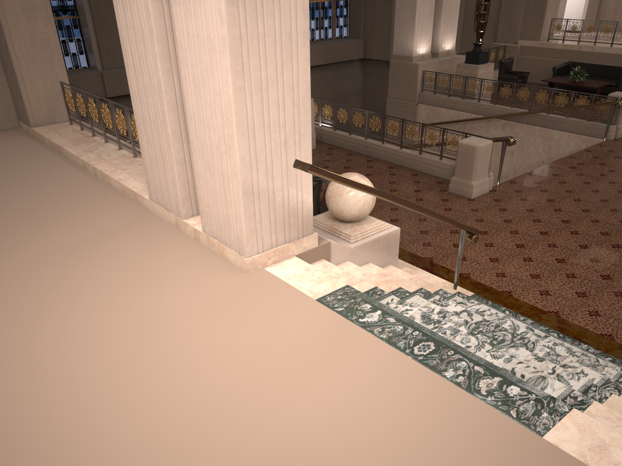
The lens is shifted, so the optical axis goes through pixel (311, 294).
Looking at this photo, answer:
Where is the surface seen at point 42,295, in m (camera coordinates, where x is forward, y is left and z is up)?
(4.07, 2.04, -0.01)

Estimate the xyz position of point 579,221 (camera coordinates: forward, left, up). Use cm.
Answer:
(738, -371, 100)

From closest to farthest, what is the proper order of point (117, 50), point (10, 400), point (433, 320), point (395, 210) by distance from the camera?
point (10, 400) → point (433, 320) → point (395, 210) → point (117, 50)

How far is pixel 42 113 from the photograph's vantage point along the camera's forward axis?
8.08 meters

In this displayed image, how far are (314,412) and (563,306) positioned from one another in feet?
12.2

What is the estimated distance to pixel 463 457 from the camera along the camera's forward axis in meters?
2.65

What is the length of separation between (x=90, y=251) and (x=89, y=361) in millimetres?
1652

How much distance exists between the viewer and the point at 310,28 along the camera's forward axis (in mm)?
19988

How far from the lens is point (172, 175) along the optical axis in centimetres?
479

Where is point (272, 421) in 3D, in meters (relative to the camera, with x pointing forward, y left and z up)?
(2.89, 0.21, -0.69)

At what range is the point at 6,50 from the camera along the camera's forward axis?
7.60 m

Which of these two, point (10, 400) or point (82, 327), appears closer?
point (10, 400)

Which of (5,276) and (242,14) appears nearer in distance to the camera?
(242,14)

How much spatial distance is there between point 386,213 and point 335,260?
10.1ft

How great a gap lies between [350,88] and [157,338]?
20530mm

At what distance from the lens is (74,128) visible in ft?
26.1

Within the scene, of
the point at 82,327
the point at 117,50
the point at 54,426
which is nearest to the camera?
the point at 54,426

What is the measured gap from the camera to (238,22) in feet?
11.3

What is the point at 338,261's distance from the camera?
496cm

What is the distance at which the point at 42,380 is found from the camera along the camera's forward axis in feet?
10.6

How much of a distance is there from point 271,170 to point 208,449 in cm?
221

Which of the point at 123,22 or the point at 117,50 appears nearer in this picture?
the point at 123,22

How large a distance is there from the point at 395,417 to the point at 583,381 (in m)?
1.47
